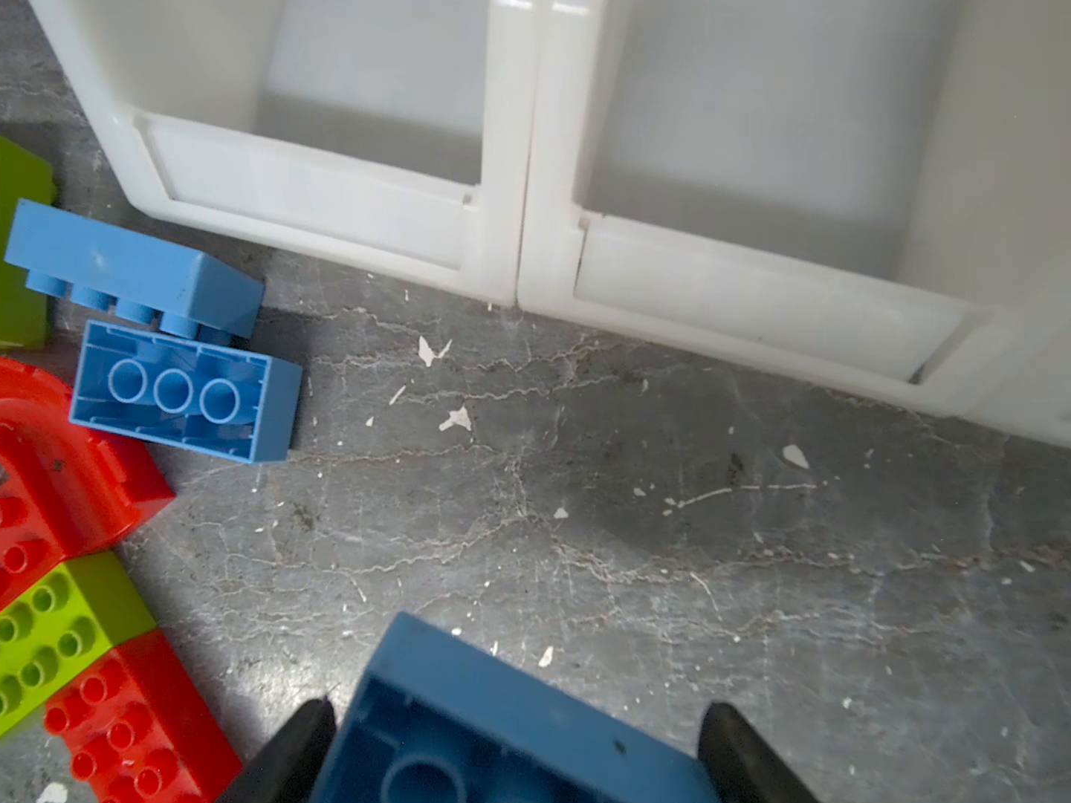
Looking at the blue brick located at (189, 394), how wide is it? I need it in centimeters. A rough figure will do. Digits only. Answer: 3
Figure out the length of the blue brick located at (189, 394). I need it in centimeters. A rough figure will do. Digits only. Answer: 7
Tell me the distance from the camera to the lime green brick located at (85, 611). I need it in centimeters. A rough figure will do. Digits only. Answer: 16
